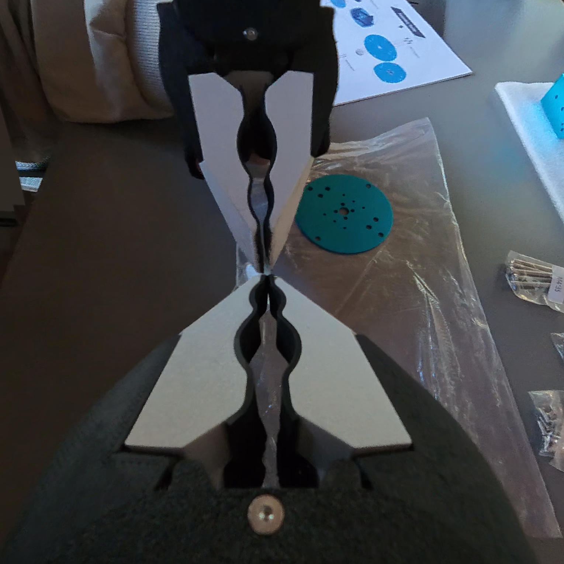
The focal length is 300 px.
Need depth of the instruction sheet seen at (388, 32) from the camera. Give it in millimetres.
385 millimetres

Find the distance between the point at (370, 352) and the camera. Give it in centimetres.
8.8 centimetres

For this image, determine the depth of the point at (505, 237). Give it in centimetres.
24.8 centimetres

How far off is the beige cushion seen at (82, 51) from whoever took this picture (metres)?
0.266 metres

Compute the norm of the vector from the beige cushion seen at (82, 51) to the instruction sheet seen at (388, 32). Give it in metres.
0.330 metres

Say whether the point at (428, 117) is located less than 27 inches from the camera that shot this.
Yes

